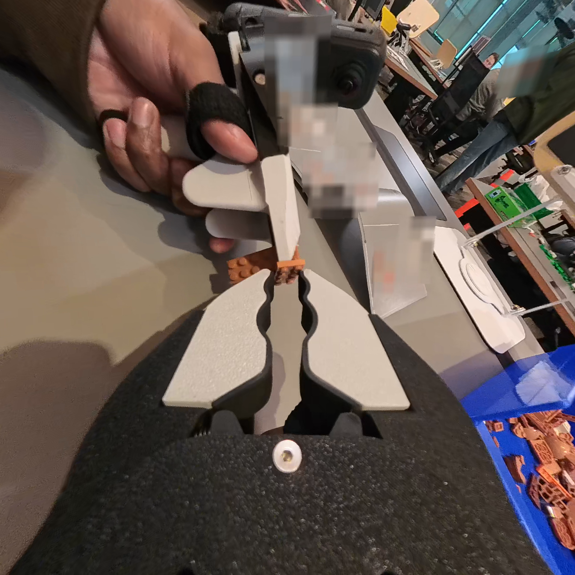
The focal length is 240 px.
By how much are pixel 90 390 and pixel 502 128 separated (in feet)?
12.54

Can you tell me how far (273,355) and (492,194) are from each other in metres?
1.72

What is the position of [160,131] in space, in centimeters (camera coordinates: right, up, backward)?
(-7.8, 9.6, -14.8)

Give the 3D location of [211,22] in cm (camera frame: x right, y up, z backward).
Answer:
(-5.1, 17.7, -16.1)

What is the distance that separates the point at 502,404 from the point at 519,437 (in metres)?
0.15

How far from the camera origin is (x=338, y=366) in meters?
0.07

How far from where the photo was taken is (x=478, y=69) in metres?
2.73

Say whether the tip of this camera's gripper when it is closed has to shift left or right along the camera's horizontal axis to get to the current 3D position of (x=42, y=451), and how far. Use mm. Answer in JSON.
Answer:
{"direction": "left", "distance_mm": 108}

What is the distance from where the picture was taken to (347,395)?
2.60 inches

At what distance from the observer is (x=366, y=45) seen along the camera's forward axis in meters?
0.16

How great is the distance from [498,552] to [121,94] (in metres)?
0.25

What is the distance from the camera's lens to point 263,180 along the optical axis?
0.12 m

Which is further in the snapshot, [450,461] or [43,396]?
[43,396]

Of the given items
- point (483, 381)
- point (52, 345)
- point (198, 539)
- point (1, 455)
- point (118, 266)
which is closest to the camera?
point (198, 539)

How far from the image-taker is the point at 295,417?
0.17 meters

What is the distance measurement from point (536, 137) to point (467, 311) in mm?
3689

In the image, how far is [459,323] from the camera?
334 millimetres

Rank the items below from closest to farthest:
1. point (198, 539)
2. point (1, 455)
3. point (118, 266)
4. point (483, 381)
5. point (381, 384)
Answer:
1. point (198, 539)
2. point (381, 384)
3. point (1, 455)
4. point (118, 266)
5. point (483, 381)

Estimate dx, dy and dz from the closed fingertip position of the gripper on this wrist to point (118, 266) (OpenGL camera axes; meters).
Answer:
(-0.108, 0.005, -0.011)

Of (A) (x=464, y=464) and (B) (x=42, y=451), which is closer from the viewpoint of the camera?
(A) (x=464, y=464)

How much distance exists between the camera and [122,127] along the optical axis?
146 mm

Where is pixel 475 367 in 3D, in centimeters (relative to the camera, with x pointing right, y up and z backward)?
(23.9, -10.1, -30.6)

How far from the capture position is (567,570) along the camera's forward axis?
0.22 metres

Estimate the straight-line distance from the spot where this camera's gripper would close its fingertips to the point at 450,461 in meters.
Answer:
0.11

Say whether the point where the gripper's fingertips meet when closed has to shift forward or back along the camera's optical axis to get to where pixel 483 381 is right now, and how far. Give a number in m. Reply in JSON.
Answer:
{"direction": "forward", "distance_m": 0.156}

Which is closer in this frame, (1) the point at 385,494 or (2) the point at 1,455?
(1) the point at 385,494

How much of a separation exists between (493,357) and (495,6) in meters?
7.58
